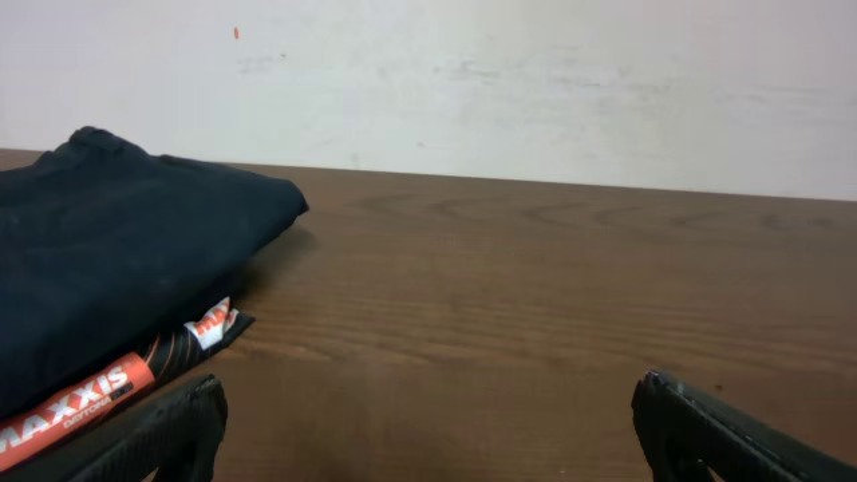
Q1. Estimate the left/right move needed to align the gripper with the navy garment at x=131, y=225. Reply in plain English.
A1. Lining my fingers up with the navy garment at x=131, y=225 takes a sideways move of 197 mm left.

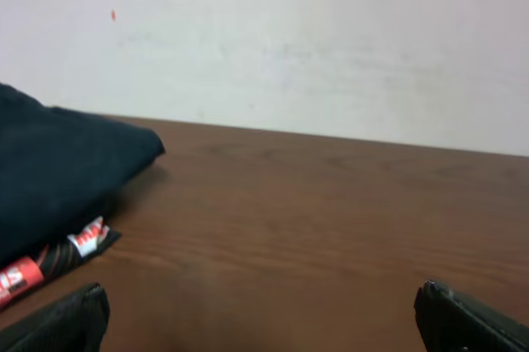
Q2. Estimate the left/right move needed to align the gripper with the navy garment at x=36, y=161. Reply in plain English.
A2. Lining my fingers up with the navy garment at x=36, y=161 takes a sideways move of 195 mm left.

